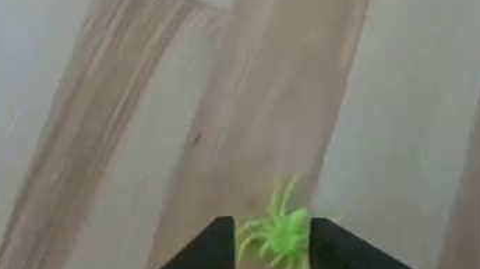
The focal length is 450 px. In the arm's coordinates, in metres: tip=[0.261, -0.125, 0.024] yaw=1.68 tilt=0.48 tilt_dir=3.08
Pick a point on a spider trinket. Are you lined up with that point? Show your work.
Spider trinket: pixel (276, 243)
Spot straight below the gripper: (257, 233)
Error right in the picture ≈ 0.006 m
Error up in the picture ≈ -0.003 m
Picture right, in the arm's axes = (cos(yaw), sin(yaw)) = (cos(1.68), sin(1.68)) = (-0.109, 0.994)
Picture up, in the arm's axes = (-sin(yaw), cos(yaw)) = (-0.994, -0.109)
Move = error right × picture right + error up × picture up = 0.006 × (-0.109, 0.994) + (-0.003) × (-0.994, -0.109) = (0.002, 0.006) m
New position = tip + move = (0.261, -0.125) + (0.002, 0.006) = (0.263, -0.119) m
Length of the move = √(0.002² + 0.006²) = 0.006 m
Lined up (within 0.02 m)? 0.006 < 0.02, so yes
